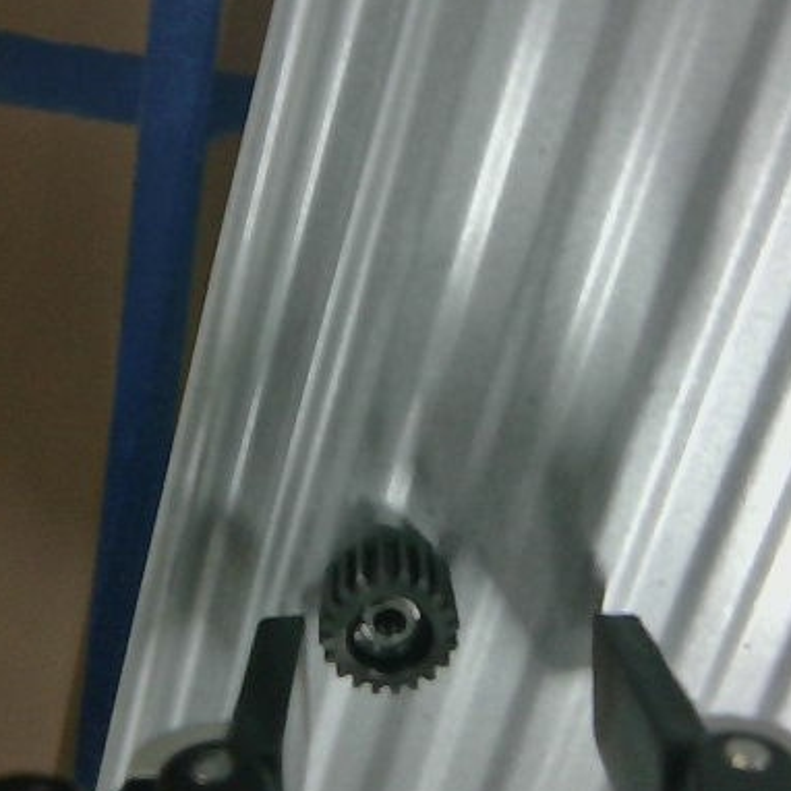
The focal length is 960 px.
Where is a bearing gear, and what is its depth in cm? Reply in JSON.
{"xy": [388, 622], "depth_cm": 14.7}
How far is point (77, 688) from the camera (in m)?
0.165
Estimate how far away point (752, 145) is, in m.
0.140
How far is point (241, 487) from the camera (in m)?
0.153
